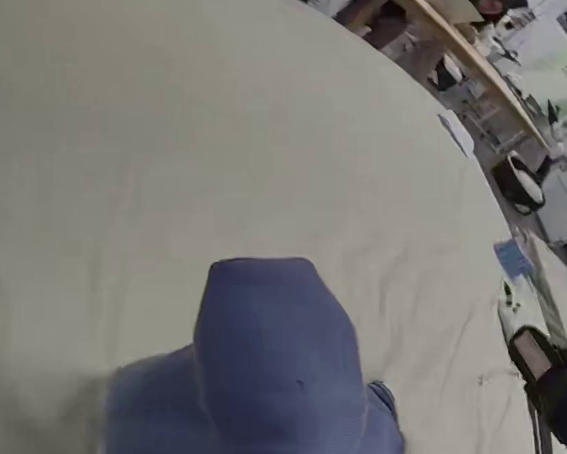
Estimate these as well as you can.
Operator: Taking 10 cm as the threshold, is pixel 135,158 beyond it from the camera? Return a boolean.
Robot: True
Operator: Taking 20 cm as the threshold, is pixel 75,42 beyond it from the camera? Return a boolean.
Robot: True
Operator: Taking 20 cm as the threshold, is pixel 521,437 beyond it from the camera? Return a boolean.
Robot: True
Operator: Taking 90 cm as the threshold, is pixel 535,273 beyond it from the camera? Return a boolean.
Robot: True
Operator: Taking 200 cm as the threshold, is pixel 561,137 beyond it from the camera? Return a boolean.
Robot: True
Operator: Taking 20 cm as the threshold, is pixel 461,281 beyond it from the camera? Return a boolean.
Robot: True
